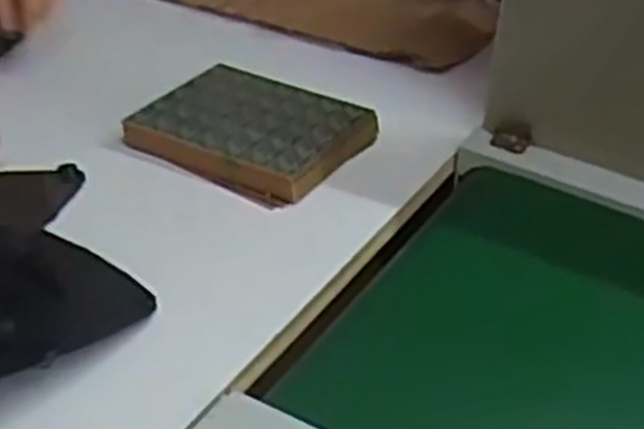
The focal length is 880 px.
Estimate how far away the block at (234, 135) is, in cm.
70.1
